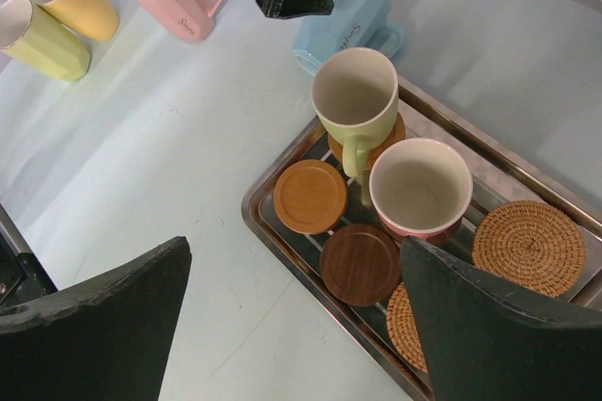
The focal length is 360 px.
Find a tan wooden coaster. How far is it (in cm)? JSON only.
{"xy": [311, 196], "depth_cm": 43.2}
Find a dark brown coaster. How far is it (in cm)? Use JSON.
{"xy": [359, 263], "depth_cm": 40.0}
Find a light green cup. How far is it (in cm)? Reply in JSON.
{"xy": [355, 91], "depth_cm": 37.7}
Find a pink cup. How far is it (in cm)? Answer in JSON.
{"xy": [419, 187], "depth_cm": 39.4}
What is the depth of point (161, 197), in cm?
50.2
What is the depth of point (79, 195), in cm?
54.6
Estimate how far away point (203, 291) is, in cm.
45.4
